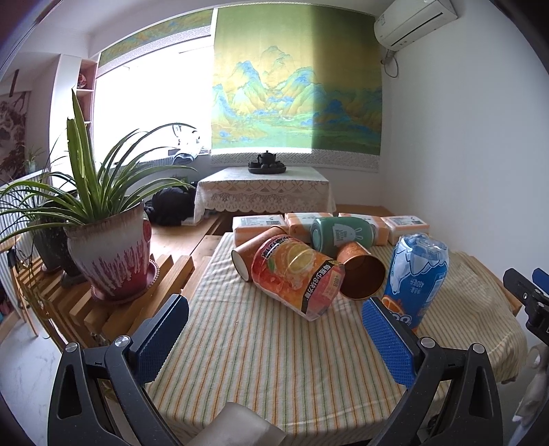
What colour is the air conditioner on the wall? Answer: The air conditioner is white.
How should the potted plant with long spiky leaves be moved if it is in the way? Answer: Hold it by the pot and keep it upright, rather than pulling on its leaves.
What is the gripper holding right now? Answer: Nothing
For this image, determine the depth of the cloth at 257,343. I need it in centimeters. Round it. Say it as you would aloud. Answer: twenty-two centimetres
